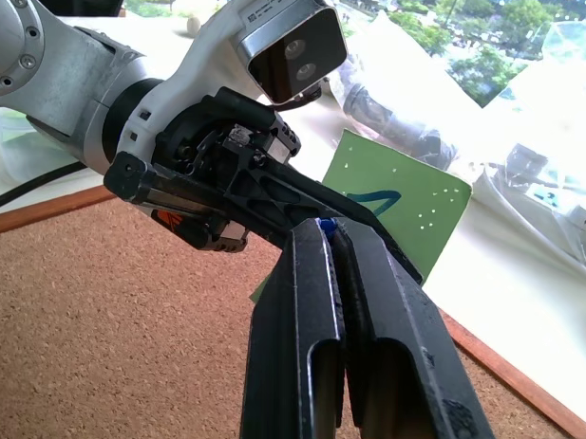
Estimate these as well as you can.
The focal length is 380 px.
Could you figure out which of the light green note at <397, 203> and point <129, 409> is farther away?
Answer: point <129, 409>
